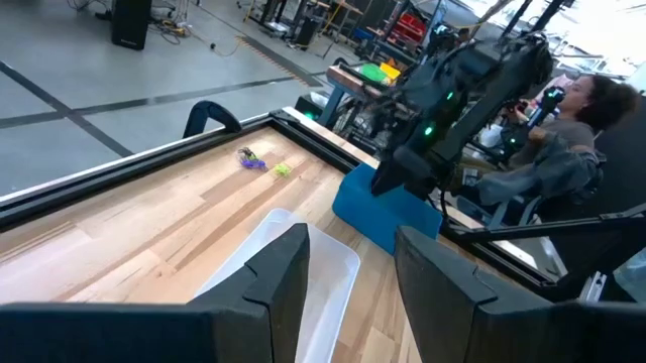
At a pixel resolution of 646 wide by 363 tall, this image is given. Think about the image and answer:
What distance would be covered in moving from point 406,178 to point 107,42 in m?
3.19

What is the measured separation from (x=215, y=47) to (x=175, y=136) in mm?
2266

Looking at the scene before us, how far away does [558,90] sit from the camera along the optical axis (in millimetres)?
1602

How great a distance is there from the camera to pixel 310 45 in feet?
18.32

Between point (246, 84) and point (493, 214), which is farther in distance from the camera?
point (246, 84)

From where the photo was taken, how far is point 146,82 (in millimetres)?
2499

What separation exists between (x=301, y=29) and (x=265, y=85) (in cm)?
229.0

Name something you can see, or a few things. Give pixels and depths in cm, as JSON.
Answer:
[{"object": "person", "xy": [565, 131], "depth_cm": 158.4}]

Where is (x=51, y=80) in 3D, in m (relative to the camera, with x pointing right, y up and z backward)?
(-1.668, 0.637, -1.976)

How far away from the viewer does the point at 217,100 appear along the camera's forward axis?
2.79 meters

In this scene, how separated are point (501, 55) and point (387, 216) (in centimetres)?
29.3

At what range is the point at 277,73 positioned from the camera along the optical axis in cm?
413.9

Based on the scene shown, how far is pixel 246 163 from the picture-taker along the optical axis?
22.89 inches

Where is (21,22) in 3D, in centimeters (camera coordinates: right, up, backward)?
(-220.4, 117.5, -236.0)

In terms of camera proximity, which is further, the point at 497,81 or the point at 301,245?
the point at 497,81

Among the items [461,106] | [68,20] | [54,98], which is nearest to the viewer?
[461,106]

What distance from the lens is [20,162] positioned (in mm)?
1398

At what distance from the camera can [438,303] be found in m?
0.07
